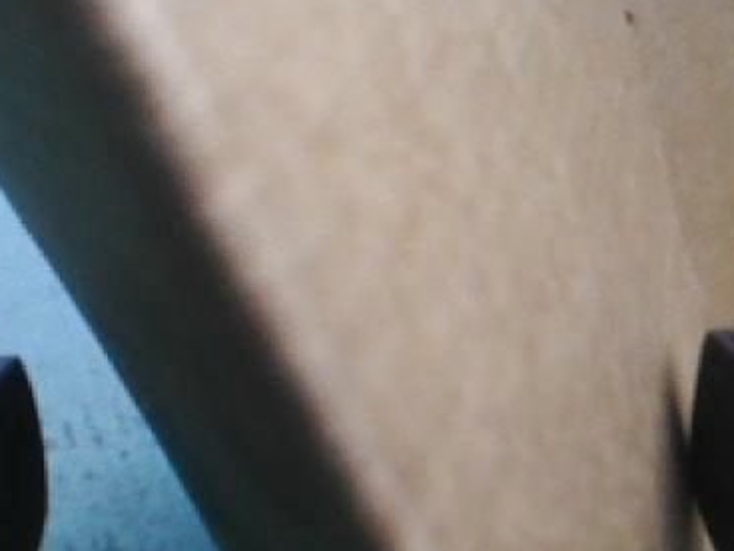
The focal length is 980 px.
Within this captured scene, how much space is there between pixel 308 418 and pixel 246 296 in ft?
0.034

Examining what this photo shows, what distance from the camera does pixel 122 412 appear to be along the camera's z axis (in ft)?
1.307

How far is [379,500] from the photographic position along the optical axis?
74 mm

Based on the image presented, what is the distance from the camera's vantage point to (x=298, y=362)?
0.070 meters

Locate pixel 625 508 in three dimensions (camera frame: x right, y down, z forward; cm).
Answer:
(2.7, 2.4, 10.6)

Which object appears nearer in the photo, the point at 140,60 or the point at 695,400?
the point at 140,60

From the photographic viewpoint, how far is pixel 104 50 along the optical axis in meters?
0.062

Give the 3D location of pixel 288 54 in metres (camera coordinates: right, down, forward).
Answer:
(-0.006, -0.015, 0.068)

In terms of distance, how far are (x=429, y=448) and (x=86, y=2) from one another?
0.134 ft

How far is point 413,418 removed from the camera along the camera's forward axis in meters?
0.076

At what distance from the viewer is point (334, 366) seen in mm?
71

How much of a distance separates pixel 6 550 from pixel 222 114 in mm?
68

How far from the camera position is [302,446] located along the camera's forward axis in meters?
0.073

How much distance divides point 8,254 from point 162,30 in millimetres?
379

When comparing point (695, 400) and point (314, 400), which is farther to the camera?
point (695, 400)

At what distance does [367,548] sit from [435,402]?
0.012 m

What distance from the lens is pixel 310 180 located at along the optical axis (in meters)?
0.069

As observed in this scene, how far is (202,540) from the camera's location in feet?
1.265

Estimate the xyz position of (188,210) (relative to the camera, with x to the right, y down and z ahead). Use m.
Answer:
(-0.012, -0.004, 0.066)
